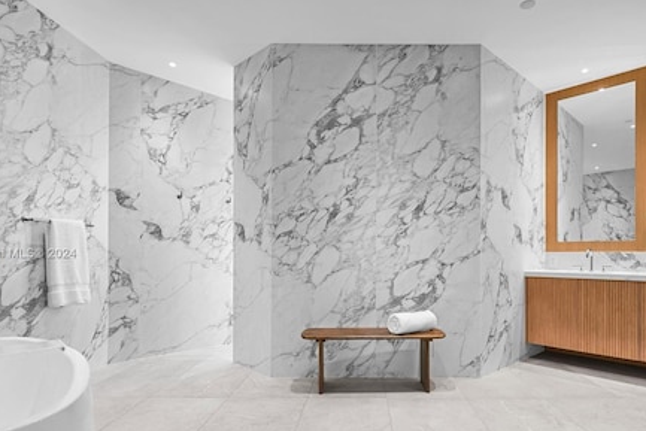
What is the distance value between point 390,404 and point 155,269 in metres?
2.57

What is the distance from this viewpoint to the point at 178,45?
136 inches

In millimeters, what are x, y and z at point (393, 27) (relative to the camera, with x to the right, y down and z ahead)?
(530, -1351, 3048)

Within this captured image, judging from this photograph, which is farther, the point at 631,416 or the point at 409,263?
the point at 409,263

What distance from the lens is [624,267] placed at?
3.25m

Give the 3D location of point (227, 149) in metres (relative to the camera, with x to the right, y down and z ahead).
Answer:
(-0.96, -0.66, 4.42)

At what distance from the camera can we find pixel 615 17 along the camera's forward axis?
8.93 ft

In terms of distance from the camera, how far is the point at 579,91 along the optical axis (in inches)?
144

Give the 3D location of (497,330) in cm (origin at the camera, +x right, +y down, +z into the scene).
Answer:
(145, 95, 313)

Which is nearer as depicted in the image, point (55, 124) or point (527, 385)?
point (527, 385)

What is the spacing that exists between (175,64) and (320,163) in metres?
1.63

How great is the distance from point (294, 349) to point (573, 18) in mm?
3127

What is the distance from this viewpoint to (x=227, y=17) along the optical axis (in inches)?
121

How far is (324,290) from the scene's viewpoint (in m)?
3.13

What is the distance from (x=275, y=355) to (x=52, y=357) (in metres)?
1.52

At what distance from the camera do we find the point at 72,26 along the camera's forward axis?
335 cm

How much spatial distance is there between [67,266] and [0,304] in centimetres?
48

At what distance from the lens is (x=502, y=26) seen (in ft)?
9.61

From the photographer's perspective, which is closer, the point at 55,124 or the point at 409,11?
the point at 409,11

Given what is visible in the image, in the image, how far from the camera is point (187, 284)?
4.10 m

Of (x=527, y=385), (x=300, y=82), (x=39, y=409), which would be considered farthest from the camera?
(x=300, y=82)

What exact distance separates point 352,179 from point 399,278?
0.85 metres

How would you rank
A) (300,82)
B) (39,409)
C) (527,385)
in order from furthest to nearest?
(300,82), (527,385), (39,409)
